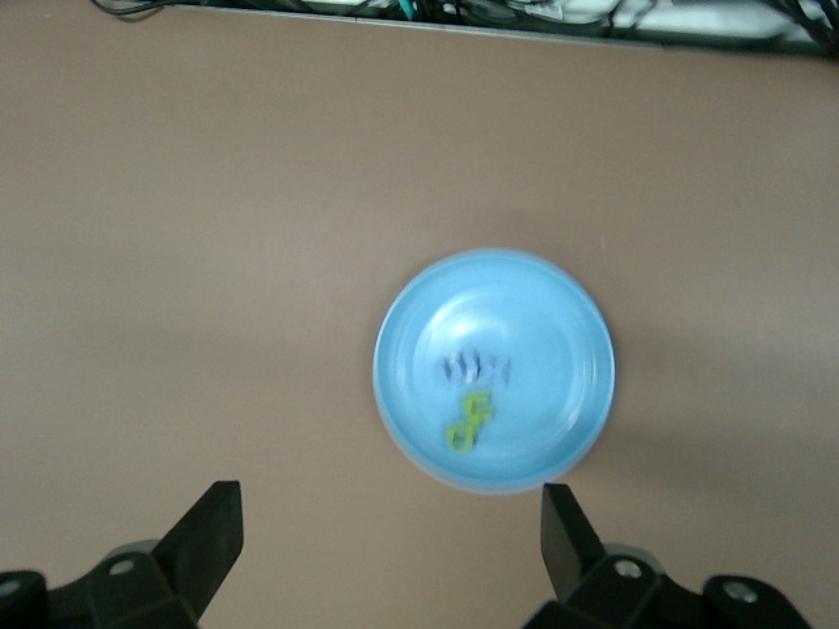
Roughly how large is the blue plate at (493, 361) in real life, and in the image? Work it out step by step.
Actual size ≈ 20.3 cm
Edge pixels: (494, 250), (494, 492)
Size in the image = 492 - 250 = 242 px
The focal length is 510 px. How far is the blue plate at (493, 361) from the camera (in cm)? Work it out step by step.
Distance = focal length × actual size / size in the image = 510 × 20.3 / 242 = 42.8 cm
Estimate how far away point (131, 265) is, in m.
0.506
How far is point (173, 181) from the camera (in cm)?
49.7
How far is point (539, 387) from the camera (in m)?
0.435
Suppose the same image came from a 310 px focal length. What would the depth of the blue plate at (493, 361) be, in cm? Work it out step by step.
Distance = focal length × actual size / size in the image = 310 × 20.3 / 242 = 26.0 cm
